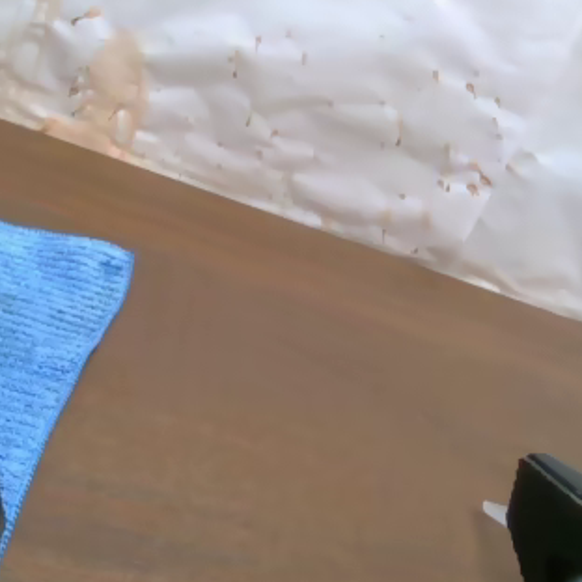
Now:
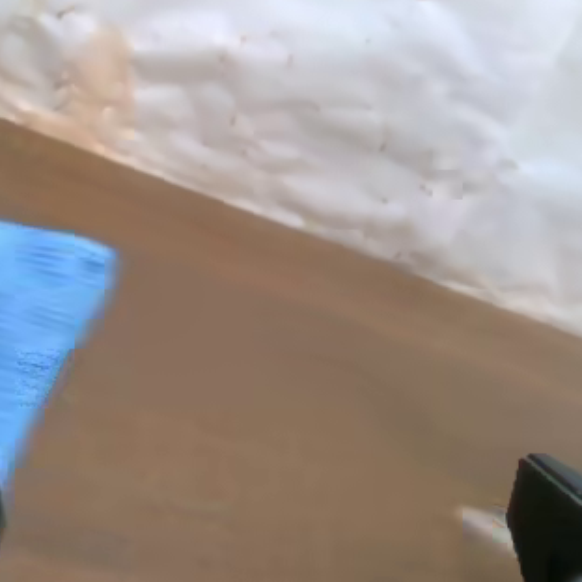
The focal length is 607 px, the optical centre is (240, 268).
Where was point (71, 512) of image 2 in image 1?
[94, 512]
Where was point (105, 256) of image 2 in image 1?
[123, 259]
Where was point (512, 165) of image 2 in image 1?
[530, 157]
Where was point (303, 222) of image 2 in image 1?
[319, 221]
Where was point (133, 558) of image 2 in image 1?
[155, 558]
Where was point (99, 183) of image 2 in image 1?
[116, 187]
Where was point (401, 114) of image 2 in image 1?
[416, 110]
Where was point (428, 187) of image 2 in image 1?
[445, 182]
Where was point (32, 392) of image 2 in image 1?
[53, 396]
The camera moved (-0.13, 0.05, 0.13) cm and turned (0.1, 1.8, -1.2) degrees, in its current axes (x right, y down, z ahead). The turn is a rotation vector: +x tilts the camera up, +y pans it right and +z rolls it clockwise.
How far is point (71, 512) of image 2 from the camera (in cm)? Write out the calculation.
Same point in image 1: (94, 512)
Lens distortion: small
With the camera's turn undone = (94, 512) rotated by (-0.1, -1.8, 1.2) degrees = (68, 512)
Parallax in x = 68 - 71 = -3 px, too small to triangulate
Estimated depth ≈ 27.2 cm
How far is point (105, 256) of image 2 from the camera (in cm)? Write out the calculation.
Same point in image 1: (123, 259)
Lens distortion: small
With the camera's turn undone = (123, 259) rotated by (-0.1, -1.8, 1.2) degrees = (103, 257)
Parallax in x = 103 - 105 = -2 px, too small to triangulate
Estimated depth ≈ 44.9 cm
